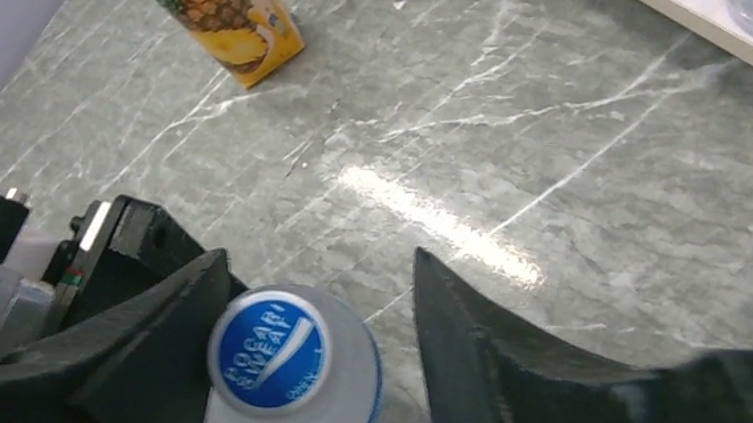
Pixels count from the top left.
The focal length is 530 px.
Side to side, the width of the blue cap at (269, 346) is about 2.8 centimeters.
